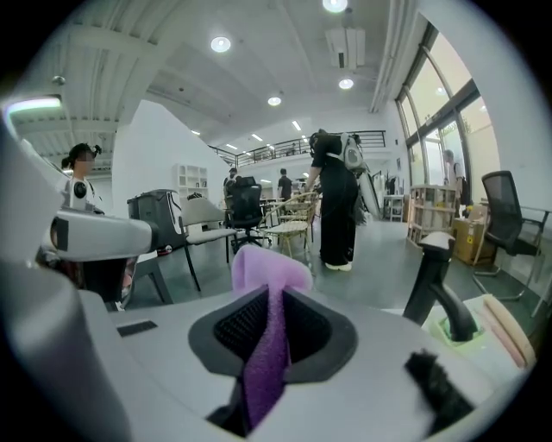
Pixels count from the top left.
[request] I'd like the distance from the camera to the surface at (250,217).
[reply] around 6.7 ft
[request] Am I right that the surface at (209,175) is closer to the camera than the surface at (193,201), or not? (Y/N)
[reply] N
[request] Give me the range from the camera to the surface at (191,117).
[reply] around 15.6 ft
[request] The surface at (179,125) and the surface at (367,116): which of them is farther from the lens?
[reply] the surface at (367,116)
